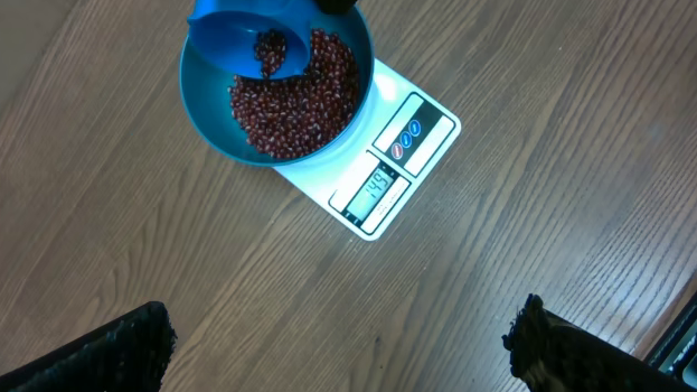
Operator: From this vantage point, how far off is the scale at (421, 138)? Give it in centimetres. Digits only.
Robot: 36.0
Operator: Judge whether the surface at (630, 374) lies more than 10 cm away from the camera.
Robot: no
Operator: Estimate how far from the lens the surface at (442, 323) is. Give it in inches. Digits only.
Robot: 14.2
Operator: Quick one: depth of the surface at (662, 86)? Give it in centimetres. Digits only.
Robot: 34.5
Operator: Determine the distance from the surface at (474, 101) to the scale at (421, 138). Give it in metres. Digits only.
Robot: 0.071
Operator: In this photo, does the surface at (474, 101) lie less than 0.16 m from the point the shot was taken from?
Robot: no
